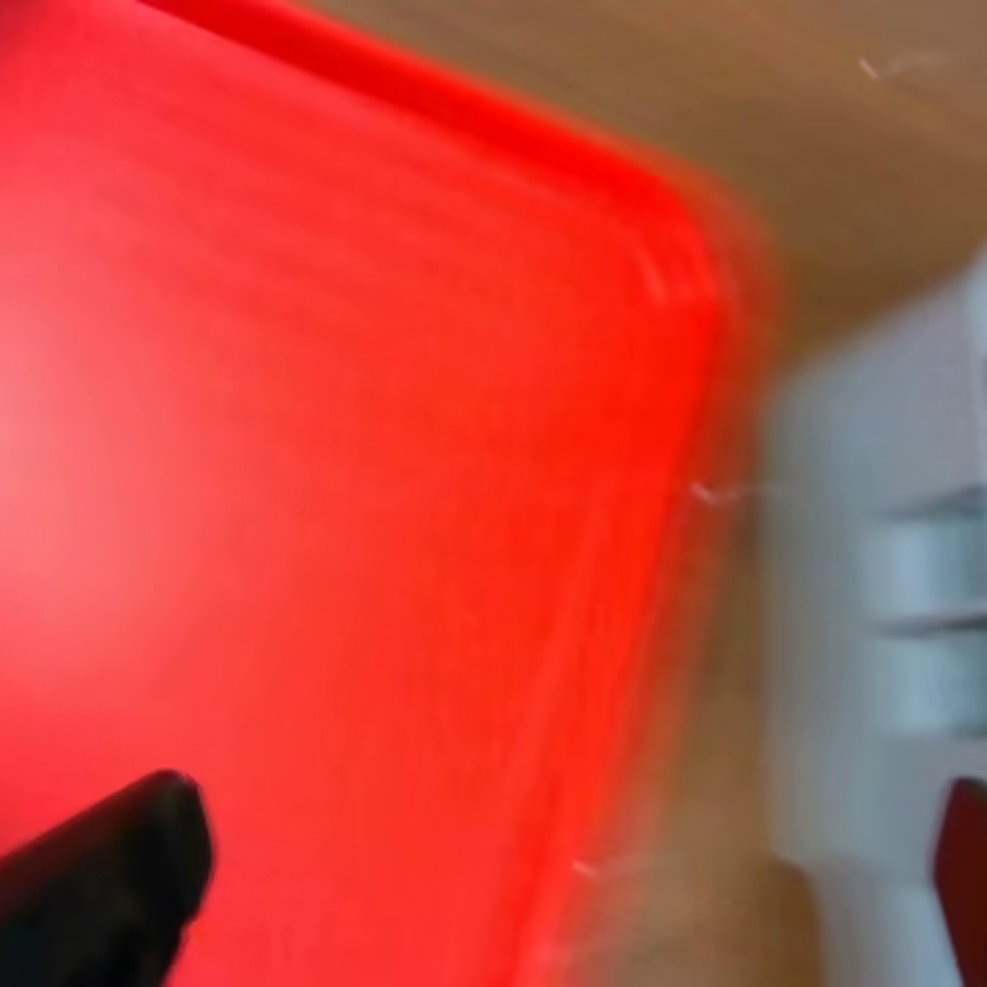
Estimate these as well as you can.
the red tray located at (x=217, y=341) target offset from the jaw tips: 10.5 centimeters to the left, 0.1 centimeters up, 18.8 centimeters forward
